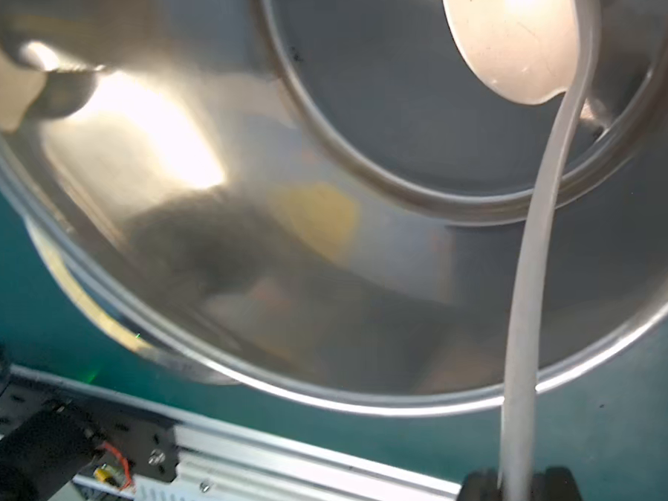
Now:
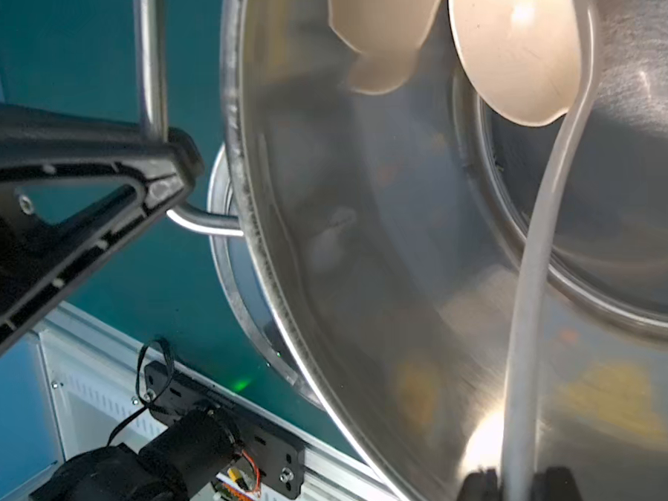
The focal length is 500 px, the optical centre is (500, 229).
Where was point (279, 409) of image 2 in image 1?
[138, 390]
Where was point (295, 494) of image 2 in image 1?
[171, 477]
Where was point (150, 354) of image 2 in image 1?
out of view
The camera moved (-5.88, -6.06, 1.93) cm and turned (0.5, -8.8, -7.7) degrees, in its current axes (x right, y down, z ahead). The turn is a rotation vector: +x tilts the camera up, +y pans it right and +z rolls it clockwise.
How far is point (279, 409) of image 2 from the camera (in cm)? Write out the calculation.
In image 1: (138, 390)
Lens distortion: small, but non-square pixels can throw off triangulation
Depth by eye ≈ 47.3 cm
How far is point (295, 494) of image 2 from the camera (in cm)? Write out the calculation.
In image 1: (171, 477)
Lens distortion: small, but non-square pixels can throw off triangulation
Depth by eye ≈ 49.2 cm
